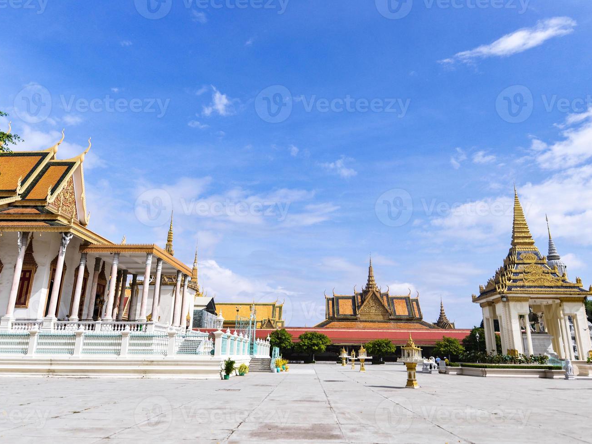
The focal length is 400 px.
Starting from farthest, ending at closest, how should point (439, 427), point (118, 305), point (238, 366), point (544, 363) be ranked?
point (118, 305)
point (544, 363)
point (238, 366)
point (439, 427)

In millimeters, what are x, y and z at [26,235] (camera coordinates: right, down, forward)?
(-13152, 675, 19876)

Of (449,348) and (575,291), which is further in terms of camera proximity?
(449,348)

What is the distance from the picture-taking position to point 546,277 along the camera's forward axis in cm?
2441

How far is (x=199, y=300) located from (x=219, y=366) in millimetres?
39074

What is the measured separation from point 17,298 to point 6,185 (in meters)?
6.35

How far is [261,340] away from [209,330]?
1459cm

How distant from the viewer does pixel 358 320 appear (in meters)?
54.5

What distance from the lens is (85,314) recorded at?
2370 centimetres

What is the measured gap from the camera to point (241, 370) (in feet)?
54.9

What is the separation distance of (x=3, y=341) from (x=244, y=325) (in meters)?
39.5

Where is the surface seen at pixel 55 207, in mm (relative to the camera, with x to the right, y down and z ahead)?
(-12633, -772, 21397)

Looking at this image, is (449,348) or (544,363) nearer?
(544,363)

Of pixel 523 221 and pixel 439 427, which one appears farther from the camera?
pixel 523 221

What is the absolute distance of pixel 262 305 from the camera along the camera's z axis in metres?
60.5

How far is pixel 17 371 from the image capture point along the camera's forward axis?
573 inches

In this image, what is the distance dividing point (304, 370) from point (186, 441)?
71.3ft

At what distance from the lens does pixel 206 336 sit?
15.7 metres

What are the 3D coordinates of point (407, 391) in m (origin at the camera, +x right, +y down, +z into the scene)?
(3.00, 4.53, 10.70)

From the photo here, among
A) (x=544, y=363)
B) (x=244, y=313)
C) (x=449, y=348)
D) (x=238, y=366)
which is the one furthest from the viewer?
(x=244, y=313)

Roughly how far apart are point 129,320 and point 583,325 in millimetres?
27349

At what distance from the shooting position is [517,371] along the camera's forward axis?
20435mm

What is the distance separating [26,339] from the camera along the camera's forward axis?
15541 mm
